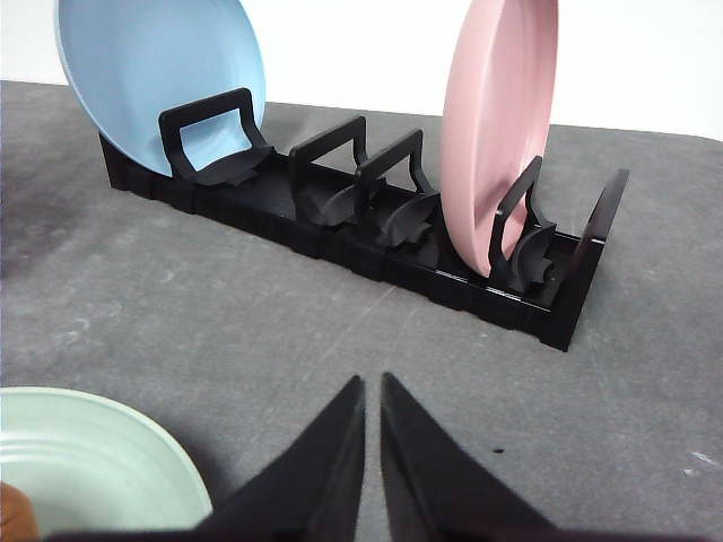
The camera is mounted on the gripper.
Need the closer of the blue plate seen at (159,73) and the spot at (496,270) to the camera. the spot at (496,270)
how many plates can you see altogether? three plates
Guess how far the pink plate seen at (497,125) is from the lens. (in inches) around 14.8 in
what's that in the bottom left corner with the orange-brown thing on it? it's a pale green plate, only partly in view.
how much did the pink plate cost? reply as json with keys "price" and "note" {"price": null, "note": "can't tell the price of the pink plate from a photo"}
